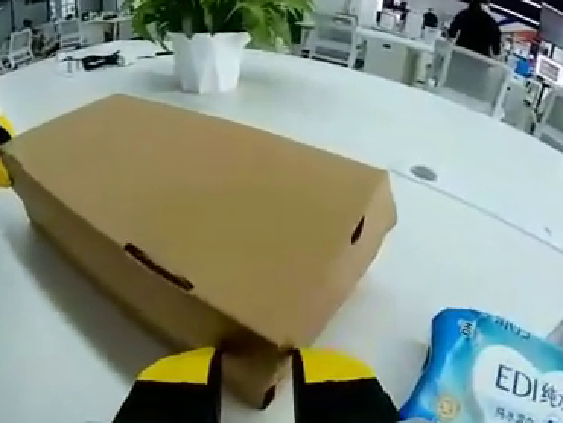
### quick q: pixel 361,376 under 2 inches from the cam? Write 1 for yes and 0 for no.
0

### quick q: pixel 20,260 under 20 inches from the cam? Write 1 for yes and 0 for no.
1

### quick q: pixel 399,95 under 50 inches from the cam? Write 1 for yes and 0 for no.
1

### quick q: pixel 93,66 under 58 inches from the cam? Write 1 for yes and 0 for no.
1

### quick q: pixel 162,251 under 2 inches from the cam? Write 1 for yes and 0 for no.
0

